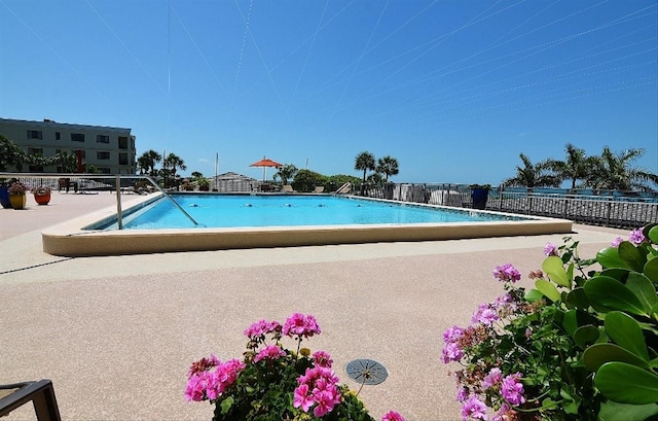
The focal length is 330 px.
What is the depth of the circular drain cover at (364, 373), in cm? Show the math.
Edge pixels: (345, 368), (388, 374)
Real span ≈ 27.1 cm
Span in pixels = sqrt((388 - 345)^2 + (374 - 368)^2) = 43 px
Distance from the camera = focal length * real span / span in pixels = 330 * 27.1 / 43 = 208.0 cm
